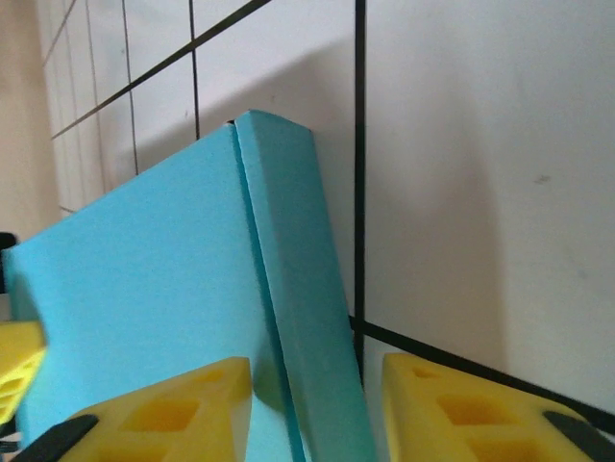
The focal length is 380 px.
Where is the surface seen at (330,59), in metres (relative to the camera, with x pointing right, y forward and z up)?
(0.006, 0.105, 0.049)

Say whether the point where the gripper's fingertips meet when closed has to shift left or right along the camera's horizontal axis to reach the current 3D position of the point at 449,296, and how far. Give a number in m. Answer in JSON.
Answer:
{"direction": "right", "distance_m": 0.030}

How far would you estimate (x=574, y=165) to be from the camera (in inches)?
2.50

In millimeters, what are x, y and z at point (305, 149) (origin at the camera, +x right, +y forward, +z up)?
(-1, 111, 25)

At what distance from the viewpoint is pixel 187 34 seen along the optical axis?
6.72 inches

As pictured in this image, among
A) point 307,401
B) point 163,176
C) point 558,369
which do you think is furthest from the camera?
point 163,176

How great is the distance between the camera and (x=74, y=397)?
0.180 meters

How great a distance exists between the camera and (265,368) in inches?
4.11

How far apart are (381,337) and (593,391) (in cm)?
4.7

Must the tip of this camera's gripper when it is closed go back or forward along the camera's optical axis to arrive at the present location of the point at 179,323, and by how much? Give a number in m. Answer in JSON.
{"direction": "forward", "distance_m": 0.038}

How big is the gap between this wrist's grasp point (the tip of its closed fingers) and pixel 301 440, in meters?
0.021

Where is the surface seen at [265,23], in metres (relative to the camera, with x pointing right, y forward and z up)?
(-0.014, 0.125, 0.070)

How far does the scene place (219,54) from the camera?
0.495 feet

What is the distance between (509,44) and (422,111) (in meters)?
0.021

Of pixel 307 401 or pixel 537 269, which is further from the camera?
pixel 307 401

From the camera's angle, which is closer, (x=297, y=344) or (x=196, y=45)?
(x=297, y=344)

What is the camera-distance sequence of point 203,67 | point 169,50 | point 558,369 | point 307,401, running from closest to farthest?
point 558,369 → point 307,401 → point 203,67 → point 169,50

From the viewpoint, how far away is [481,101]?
2.92 inches

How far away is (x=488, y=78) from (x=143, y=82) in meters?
0.208

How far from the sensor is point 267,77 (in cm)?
12.8

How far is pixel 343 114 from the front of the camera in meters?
0.103

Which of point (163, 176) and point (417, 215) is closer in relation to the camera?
point (417, 215)

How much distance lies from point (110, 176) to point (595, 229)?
0.327 m

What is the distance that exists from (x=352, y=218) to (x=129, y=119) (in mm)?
211

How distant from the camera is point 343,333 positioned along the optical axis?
0.108 meters

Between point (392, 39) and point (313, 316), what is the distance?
0.072 meters

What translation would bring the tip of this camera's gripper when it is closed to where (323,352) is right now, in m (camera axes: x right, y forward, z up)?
(0.002, 0.011, 0.002)
